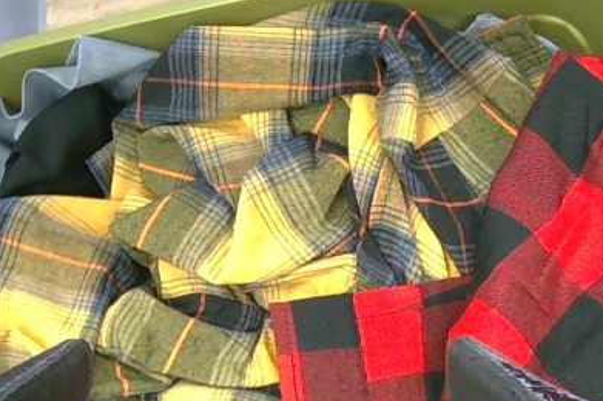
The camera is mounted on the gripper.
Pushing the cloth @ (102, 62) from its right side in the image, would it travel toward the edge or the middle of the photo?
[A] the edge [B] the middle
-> [A] the edge
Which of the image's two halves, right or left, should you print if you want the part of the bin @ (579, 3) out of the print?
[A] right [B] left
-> [B] left
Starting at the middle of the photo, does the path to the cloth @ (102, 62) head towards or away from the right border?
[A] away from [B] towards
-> [A] away from
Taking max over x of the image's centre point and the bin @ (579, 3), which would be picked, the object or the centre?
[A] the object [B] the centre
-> [A] the object
